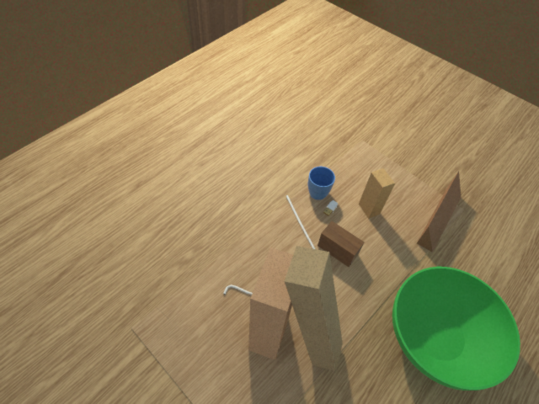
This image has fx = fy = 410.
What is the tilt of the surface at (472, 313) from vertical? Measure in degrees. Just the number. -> 53
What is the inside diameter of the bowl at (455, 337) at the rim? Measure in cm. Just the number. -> 17.1
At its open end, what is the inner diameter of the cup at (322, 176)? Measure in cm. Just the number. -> 4.5
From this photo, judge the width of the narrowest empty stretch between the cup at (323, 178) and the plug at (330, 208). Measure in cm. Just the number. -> 1.4
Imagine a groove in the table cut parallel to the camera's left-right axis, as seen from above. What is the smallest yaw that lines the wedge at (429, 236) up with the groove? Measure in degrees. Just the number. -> 55
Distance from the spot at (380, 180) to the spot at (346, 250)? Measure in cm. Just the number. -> 13.1
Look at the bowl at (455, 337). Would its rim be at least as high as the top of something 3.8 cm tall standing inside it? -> yes
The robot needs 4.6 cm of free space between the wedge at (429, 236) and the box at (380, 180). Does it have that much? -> yes
